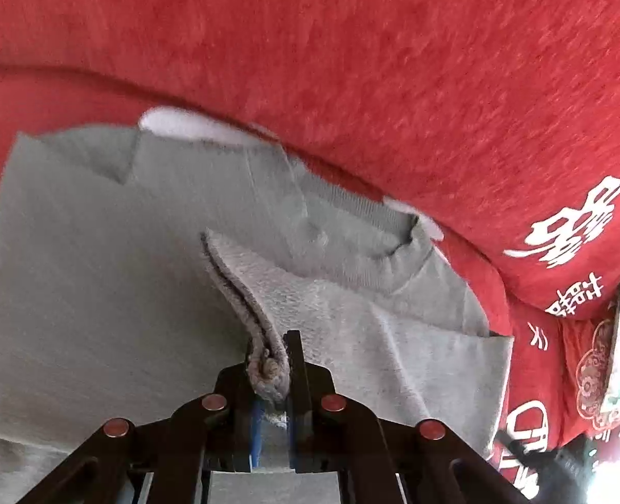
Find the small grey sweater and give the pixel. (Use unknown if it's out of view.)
(109,298)
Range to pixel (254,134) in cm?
22.2 cm
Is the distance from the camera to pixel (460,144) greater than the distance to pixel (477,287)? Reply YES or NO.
NO
